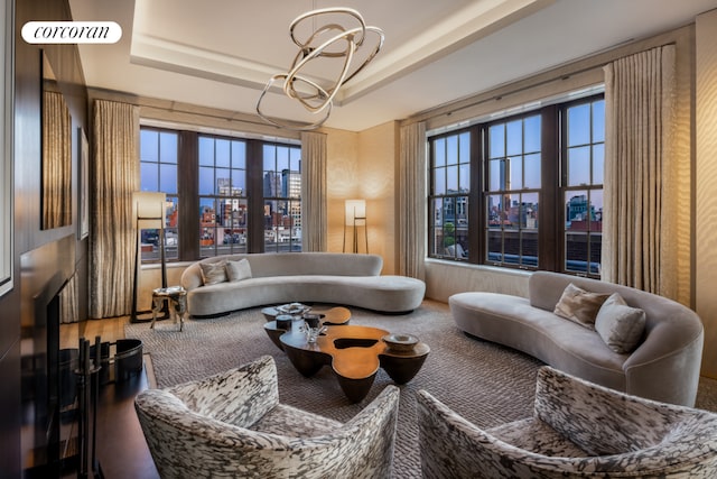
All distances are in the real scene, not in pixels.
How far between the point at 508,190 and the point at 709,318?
8.41 ft

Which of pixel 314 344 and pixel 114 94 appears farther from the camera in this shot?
pixel 114 94

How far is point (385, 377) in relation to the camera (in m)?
3.06

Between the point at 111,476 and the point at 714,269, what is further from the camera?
the point at 714,269

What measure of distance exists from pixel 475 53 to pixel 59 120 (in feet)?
11.7

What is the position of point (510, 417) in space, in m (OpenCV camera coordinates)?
(1.00, 1.17, 2.42)

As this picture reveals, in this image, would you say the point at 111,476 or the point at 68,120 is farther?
the point at 68,120

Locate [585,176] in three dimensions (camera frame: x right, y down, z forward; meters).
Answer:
(2.64, -0.73, 4.28)

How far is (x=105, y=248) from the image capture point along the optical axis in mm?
4820

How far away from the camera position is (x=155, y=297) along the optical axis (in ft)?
14.4

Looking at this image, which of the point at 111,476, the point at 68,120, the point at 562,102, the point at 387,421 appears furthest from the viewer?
the point at 562,102

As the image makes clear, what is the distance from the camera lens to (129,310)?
505 centimetres

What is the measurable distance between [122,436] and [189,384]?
1.15 m

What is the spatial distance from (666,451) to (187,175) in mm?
6097

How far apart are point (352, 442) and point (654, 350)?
2266mm

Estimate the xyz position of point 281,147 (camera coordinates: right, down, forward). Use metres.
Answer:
(-1.37, -1.64, 6.57)

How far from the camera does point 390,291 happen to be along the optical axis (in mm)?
4895

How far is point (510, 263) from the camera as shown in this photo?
16.6 ft

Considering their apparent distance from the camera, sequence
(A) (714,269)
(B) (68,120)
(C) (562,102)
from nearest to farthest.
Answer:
(B) (68,120), (A) (714,269), (C) (562,102)

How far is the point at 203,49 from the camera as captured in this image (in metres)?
4.29

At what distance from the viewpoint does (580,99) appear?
425cm

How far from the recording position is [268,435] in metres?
1.04

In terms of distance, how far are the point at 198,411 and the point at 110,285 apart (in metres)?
4.37
